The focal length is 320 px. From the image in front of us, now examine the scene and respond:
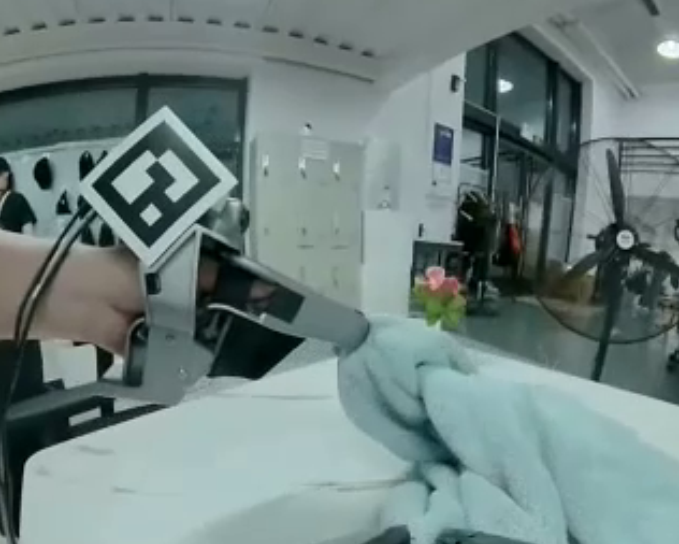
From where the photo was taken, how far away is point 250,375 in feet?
0.82

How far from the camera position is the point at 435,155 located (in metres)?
3.72

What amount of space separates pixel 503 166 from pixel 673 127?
11.533 feet

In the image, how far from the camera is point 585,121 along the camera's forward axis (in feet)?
15.73

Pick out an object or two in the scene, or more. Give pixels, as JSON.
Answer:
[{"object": "towel", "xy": [551, 452]}]

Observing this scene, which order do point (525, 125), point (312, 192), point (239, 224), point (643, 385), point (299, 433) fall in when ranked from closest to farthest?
point (239, 224)
point (299, 433)
point (643, 385)
point (312, 192)
point (525, 125)

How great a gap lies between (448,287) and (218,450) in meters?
0.44

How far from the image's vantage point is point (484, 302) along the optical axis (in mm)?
3817

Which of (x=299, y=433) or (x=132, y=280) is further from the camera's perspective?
(x=299, y=433)

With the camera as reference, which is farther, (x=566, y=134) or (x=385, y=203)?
(x=566, y=134)

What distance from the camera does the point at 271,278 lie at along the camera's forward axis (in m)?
0.20

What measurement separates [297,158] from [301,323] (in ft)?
8.91

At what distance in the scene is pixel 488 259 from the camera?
386.6cm

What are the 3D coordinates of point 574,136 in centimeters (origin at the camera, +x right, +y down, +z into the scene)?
(402.8, -277.1, 504.9)

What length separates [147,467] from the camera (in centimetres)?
26.6

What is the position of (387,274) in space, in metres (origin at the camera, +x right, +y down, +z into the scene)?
(0.447, 0.012, 3.094)

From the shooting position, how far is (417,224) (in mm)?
3635

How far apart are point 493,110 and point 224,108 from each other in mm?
3430
